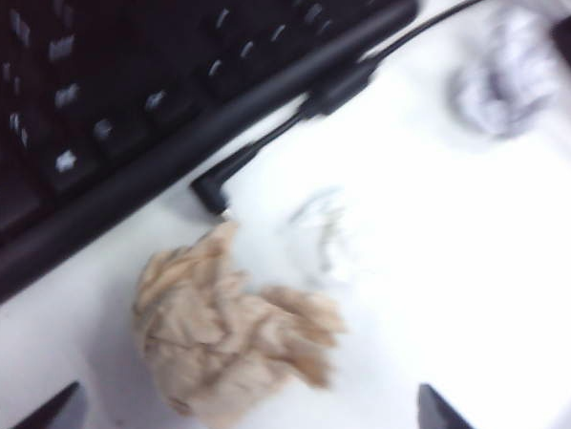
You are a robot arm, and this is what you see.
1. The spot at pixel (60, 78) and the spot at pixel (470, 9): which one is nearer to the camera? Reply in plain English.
The spot at pixel (60, 78), it seems.
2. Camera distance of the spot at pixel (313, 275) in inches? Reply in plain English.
It's about 7.7 in away.
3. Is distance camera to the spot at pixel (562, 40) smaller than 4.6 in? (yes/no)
No
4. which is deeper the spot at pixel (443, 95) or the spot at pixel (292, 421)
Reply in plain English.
The spot at pixel (443, 95), it's more distant.
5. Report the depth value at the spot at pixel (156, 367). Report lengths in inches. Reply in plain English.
Estimated at 5.5 in.
